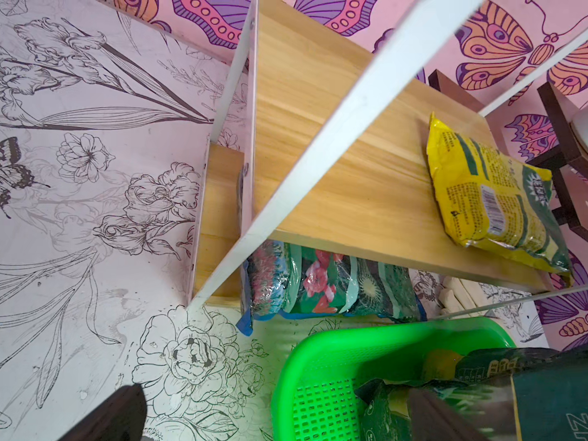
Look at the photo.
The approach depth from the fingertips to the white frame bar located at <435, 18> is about 9mm.
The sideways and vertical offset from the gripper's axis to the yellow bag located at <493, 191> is 167mm right and 25mm up.
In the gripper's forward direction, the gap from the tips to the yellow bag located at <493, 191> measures 147mm.
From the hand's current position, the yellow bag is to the right.
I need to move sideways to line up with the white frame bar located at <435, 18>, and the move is 33mm right.
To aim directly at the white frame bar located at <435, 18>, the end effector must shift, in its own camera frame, up.
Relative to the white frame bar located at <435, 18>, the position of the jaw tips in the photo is lower.
